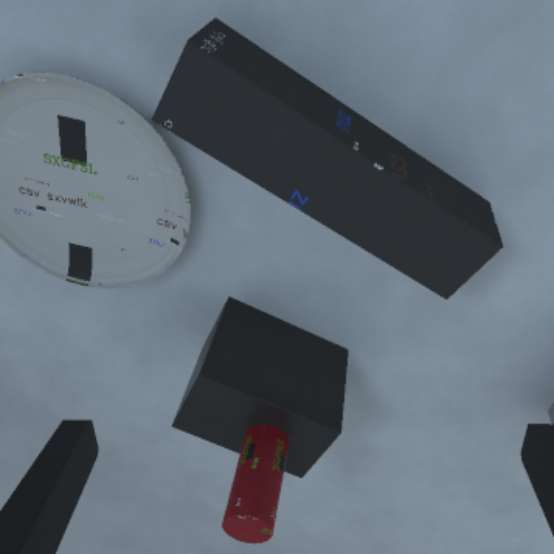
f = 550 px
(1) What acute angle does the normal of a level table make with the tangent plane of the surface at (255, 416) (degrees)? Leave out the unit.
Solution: 89
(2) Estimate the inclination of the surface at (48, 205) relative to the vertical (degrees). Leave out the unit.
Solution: 90
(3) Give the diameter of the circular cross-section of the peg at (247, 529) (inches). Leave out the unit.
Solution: 1.1
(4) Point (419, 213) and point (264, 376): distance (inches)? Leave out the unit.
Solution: 5.5
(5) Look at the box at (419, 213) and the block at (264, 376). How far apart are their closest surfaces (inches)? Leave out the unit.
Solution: 3.9
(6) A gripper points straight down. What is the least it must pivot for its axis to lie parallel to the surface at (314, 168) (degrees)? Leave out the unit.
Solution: 90
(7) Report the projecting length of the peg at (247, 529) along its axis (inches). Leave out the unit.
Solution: 2.3
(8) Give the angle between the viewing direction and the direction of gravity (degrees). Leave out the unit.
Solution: 37
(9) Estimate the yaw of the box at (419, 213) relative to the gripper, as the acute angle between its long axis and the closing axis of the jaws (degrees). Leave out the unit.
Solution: 32
